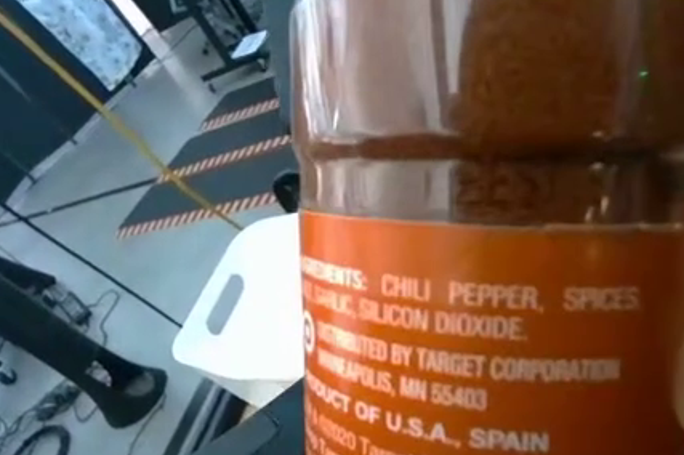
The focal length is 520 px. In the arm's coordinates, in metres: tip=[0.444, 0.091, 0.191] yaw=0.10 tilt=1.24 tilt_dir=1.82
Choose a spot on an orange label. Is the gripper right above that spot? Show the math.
Orange label: pixel (505, 340)
Where the gripper would land: (458, 372)
Error right in the image ≈ 0.020 m
Error up in the image ≈ -0.038 m (as if seen from straight overhead; perspective puts the point's pixel above the landing spot)
Image right, in the arm's axes = (cos(yaw), sin(yaw)) = (cos(0.10), sin(0.10)) = (0.995, 0.100)
Image up, in the arm's axes = (-sin(yaw), cos(yaw)) = (-0.100, 0.995)
Move = error right × image right + error up × image up = 0.020 × (0.995, 0.100) + (-0.038) × (-0.100, 0.995) = (0.024, -0.036) m
Goal = tip + move = (0.444, 0.091) + (0.024, -0.036) = (0.468, 0.055) m
Distance to move = √(0.024² + (-0.036)²) = 0.043 m
Lined up (within 0.02 m)? 0.043 ≥ 0.02, so no
